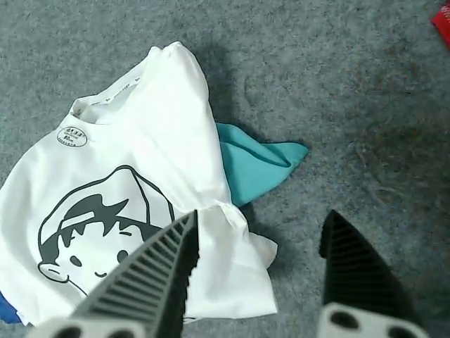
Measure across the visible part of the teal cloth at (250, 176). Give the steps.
Physical span ≈ 5.7 cm
Opposite edges: (243, 204), (260, 143)
Span in the image = sqrt((260 - 243)^2 + (204 - 143)^2) = 63 px
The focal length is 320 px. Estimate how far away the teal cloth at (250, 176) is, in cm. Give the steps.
Depth = focal length * physical span / span in the image = 320 * 5.7 / 63 = 29.0 cm
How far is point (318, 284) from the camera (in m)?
0.27
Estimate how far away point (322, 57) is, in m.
0.29
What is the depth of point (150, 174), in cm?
27.9
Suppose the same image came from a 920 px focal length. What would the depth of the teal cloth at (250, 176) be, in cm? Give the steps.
Depth = focal length * physical span / span in the image = 920 * 5.7 / 63 = 83.2 cm
